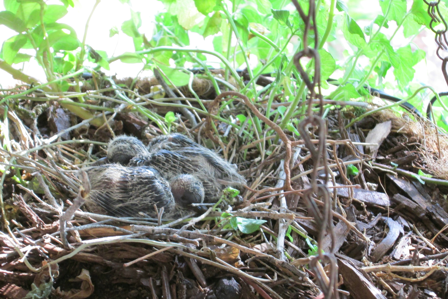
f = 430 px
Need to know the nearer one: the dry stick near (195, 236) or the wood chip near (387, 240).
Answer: the dry stick
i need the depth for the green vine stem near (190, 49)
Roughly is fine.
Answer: 36 cm
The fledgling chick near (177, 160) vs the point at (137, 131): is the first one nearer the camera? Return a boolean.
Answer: true
